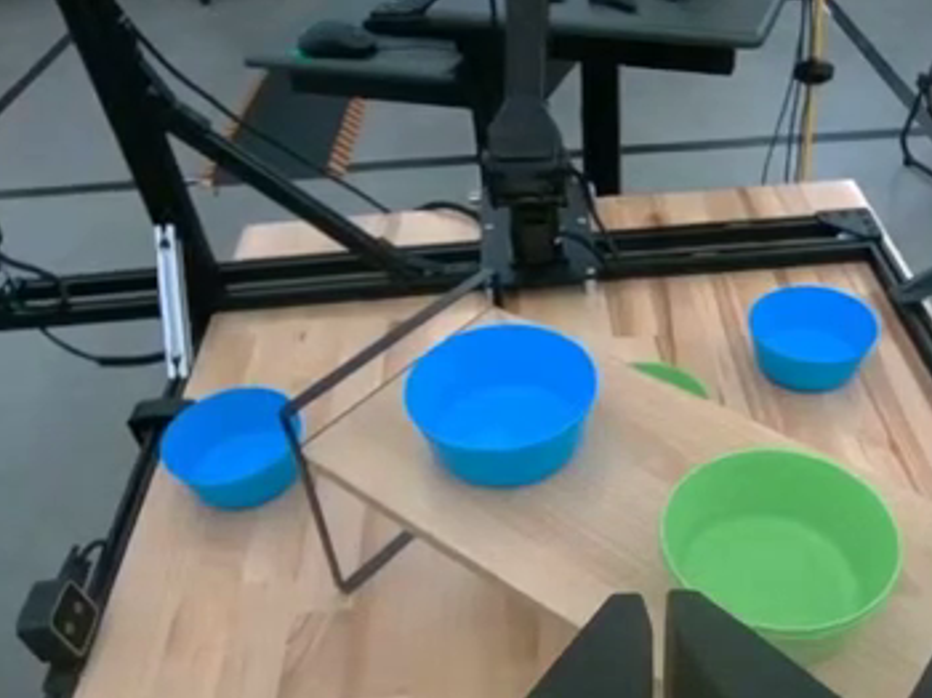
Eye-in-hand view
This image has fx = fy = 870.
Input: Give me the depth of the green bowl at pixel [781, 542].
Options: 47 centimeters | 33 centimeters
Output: 47 centimeters
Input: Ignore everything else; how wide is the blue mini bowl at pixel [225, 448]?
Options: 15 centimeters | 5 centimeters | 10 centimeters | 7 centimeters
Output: 10 centimeters
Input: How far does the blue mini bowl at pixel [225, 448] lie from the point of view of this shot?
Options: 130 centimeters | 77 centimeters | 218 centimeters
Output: 77 centimeters
